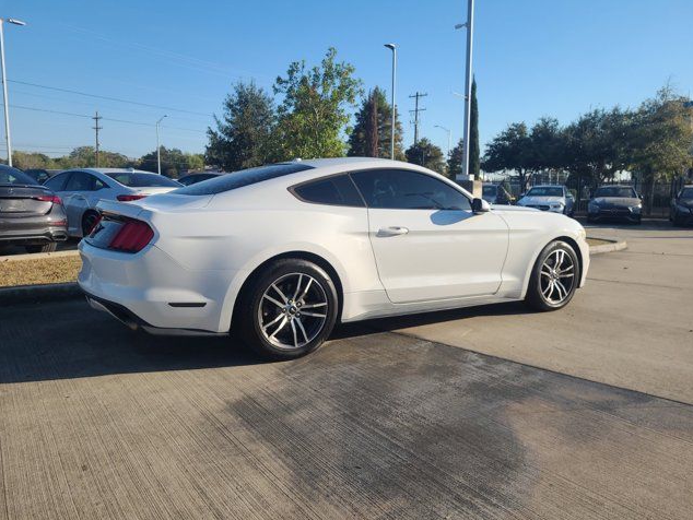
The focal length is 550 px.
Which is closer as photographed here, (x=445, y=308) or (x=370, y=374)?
(x=370, y=374)

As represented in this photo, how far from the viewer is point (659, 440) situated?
9.30 feet

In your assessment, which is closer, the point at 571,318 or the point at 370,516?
the point at 370,516

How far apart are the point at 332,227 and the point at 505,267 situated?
194 cm

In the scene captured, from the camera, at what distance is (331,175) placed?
4.39 m

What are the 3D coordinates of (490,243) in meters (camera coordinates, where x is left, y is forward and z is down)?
(-1.32, 5.04, -0.16)

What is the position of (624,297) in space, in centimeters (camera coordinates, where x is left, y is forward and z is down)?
(-327, 643, 44)

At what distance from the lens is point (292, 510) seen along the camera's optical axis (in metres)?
2.27

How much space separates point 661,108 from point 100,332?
28792mm

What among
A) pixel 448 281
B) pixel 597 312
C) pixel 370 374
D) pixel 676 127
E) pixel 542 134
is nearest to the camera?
pixel 370 374

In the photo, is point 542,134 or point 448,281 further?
point 542,134

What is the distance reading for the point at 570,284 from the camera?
5804 mm

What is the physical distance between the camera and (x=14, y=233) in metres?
7.75

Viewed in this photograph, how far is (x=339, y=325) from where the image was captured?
5.06 metres

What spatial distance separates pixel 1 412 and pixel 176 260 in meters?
1.32

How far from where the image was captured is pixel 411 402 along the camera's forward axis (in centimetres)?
333

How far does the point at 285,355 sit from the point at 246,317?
44 cm

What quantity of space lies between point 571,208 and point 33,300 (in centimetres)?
2096

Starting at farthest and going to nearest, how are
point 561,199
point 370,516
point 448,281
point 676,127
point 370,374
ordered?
point 676,127
point 561,199
point 448,281
point 370,374
point 370,516

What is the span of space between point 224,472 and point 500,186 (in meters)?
25.5

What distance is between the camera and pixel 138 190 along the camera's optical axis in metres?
9.20

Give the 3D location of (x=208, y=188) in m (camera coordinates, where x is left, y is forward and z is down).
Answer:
(1.09, 4.32, -0.56)

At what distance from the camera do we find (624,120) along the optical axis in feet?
95.9
